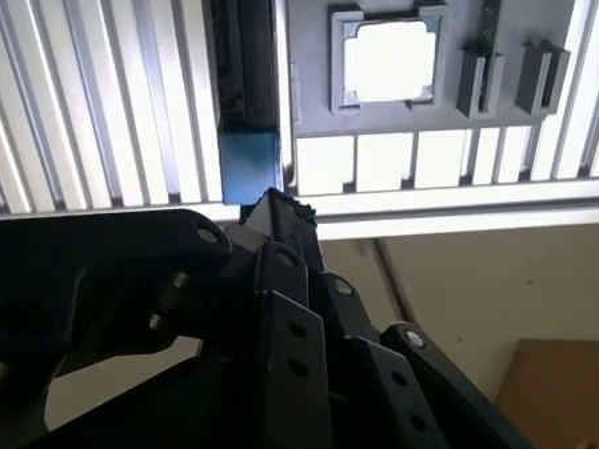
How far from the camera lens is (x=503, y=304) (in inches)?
57.65

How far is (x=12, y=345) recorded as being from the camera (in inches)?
2.44

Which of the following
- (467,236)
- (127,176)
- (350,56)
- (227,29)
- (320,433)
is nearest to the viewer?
(320,433)

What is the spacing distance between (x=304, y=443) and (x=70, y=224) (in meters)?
0.053

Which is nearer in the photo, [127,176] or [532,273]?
[127,176]

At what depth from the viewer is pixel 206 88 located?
1.055 ft

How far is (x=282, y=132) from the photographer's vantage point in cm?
18.1

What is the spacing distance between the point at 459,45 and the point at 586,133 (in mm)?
112

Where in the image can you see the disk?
[248,165]

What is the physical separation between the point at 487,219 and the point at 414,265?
102.0 cm

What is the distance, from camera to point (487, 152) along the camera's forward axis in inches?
14.01

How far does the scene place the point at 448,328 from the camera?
1.492m

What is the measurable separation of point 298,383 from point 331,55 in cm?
25.4

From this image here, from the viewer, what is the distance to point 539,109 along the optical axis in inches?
12.29

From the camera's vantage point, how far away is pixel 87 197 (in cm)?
35.5

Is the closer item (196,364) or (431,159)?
(196,364)

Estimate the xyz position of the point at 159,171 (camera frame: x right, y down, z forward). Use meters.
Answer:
(-0.093, -0.035, 0.346)

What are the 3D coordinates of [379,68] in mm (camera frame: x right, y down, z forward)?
(44, -87, 302)
